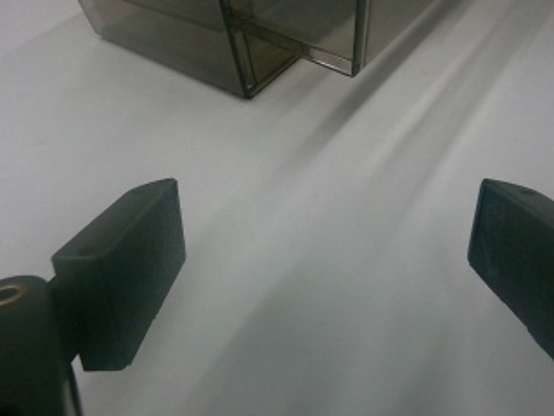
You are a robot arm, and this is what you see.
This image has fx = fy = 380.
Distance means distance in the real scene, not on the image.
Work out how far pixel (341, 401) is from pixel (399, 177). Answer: About 8.4 cm
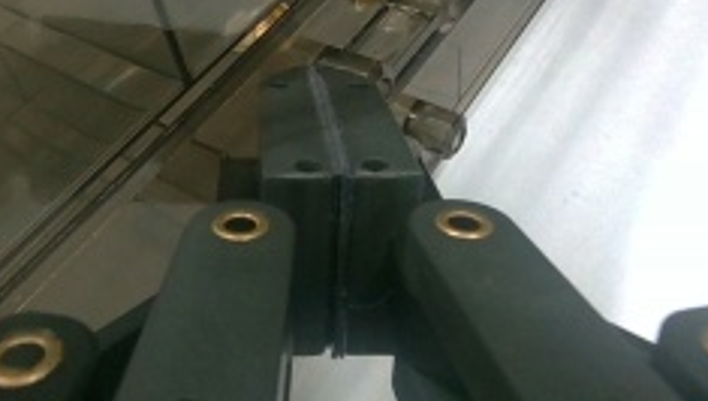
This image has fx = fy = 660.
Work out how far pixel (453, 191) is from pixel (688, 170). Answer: About 5.2 cm
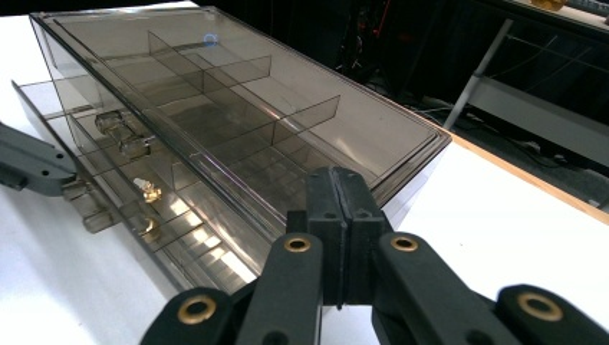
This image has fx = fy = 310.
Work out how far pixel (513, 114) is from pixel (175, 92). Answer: About 174.3 cm
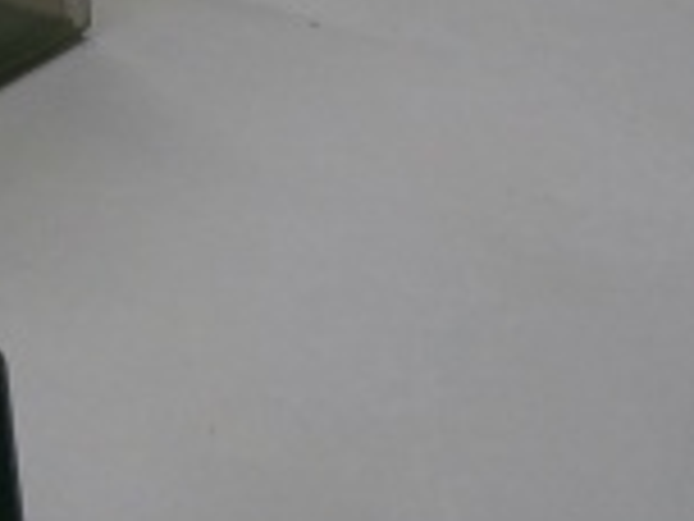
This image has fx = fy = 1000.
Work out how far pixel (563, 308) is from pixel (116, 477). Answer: About 9.5 cm
